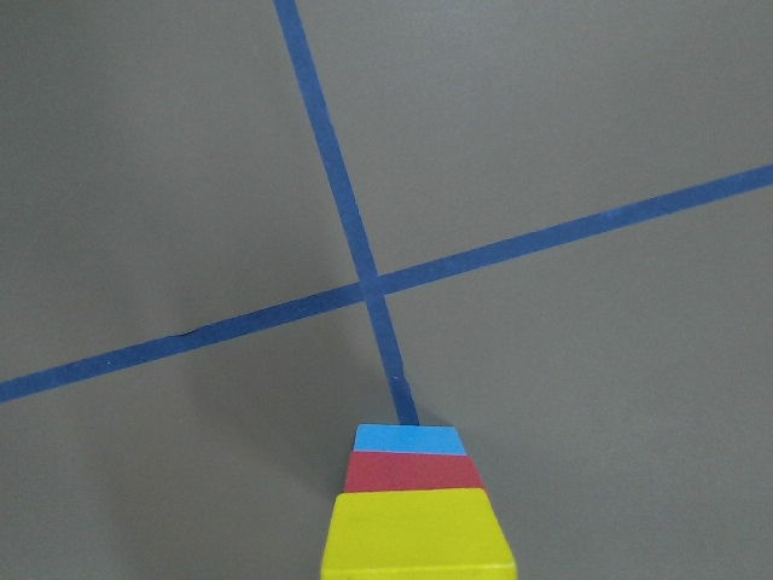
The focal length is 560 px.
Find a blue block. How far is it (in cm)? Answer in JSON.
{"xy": [375, 438], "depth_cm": 26.0}
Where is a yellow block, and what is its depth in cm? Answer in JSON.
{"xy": [436, 534], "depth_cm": 17.3}
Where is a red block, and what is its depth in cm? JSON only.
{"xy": [375, 470], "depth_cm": 21.7}
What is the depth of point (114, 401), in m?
0.282
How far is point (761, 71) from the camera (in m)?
0.277
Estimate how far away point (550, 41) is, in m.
0.274
